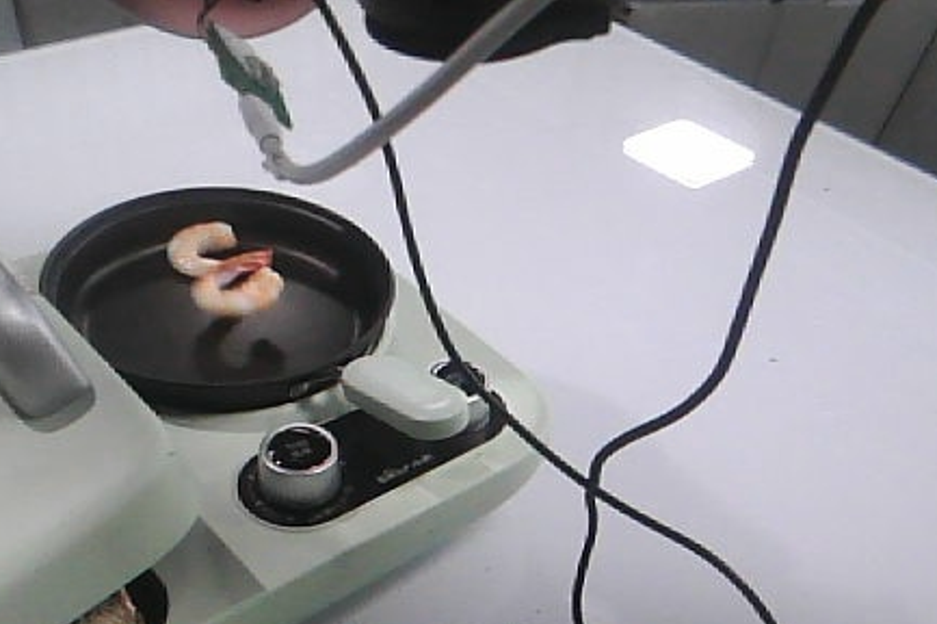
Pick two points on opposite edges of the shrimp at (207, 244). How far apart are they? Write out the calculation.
Physical size ≈ 3.7 cm
Edge pixels: (171, 263), (233, 232)
Size in the image = √((233 − 171)² + (263 − 232)²) = 69 px
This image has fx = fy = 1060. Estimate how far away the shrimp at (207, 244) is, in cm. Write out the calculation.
Distance from the camera = focal length × physical size / size in the image = 1060 × 3.7 / 69 = 56.8 cm
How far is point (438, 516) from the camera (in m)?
0.459
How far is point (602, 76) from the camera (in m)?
0.936
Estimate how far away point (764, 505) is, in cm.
55.9
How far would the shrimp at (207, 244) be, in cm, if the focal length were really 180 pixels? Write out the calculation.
Distance from the camera = focal length × physical size / size in the image = 180 × 3.7 / 69 = 9.7 cm
